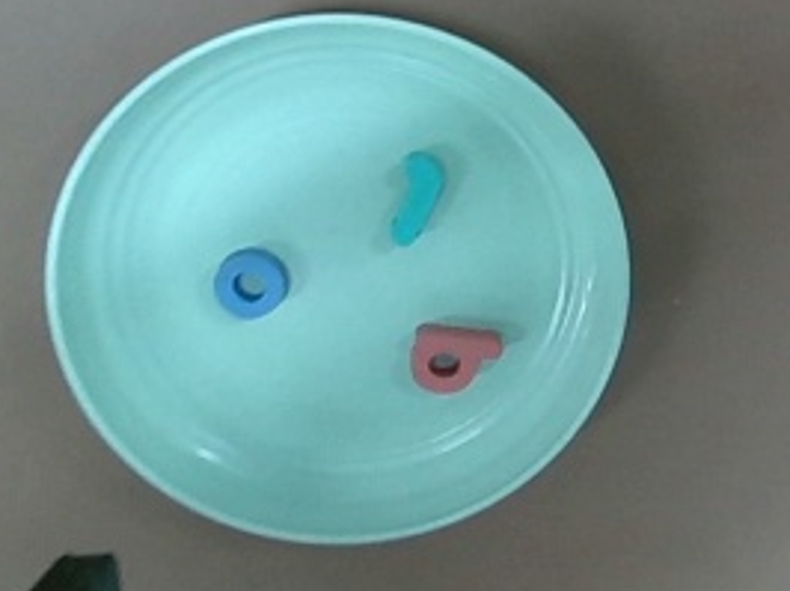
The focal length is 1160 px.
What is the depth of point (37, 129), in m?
0.392
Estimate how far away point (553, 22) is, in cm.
40.3
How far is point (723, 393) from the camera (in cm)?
45.2
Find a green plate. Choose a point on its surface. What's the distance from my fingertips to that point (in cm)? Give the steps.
Where the fingertips would meet: at (465, 578), depth ≈ 16.4 cm
Green plate: at (286, 426), depth ≈ 42.4 cm
Ahead = object depth − fingertip depth = 42.4 − 16.4 = 26.0 cm
Right of the fingertips ≈ -8.2 cm
Down from the fingertips ≈ 4.2 cm
Straight-line distance = √(ahead² + right² + down²) = √(26.0² + (-8.2)² + 4.2²) = 27.6 cm
